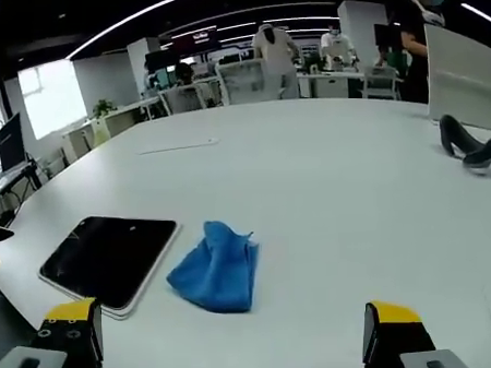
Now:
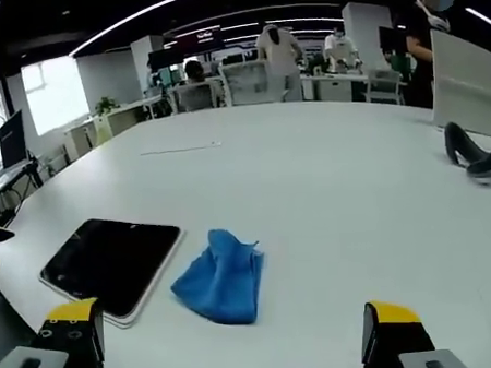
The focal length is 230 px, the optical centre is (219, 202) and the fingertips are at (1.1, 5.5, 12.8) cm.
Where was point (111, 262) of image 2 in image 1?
[109, 257]
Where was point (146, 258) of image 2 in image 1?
[143, 252]
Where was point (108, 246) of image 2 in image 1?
[106, 242]
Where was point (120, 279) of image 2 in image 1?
[117, 273]
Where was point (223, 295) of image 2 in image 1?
[218, 284]
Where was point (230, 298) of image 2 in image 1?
[225, 287]
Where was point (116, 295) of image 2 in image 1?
[113, 289]
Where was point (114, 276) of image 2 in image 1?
[111, 271]
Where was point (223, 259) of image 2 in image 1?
[219, 249]
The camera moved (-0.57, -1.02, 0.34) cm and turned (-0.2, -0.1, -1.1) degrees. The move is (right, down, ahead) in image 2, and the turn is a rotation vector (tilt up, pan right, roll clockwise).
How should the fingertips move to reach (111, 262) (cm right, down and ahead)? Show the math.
Same point in image 1: (109, 257)
Lens distortion: too large to triangulate
Depth: about 29.0 cm
Right of the camera: about -15.2 cm
Down from the camera: about 8.5 cm
From the fingertips = (right, down, depth) - fingertips = (-15.2, 8.5, 29.0) - (1.1, 5.5, 12.8) = (-16.3, 3.0, 16.2) cm
Is that point where the fingertips would close? no
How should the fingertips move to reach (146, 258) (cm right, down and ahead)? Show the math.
Same point in image 1: (143, 252)
Lens distortion: small
With the camera's turn undone = (143, 252) rotated by (0.2, 0.1, 1.1) degrees = (143, 250)
Parallax in y = 250 - 258 = -8 px, too small to triangulate
Depth: about 28.6 cm
Right of the camera: about -9.6 cm
Down from the camera: about 7.4 cm
From the fingertips = (right, down, depth) - fingertips = (-9.6, 7.4, 28.6) - (1.1, 5.5, 12.8) = (-10.7, 1.9, 15.8) cm
Is that point where the fingertips would close? no
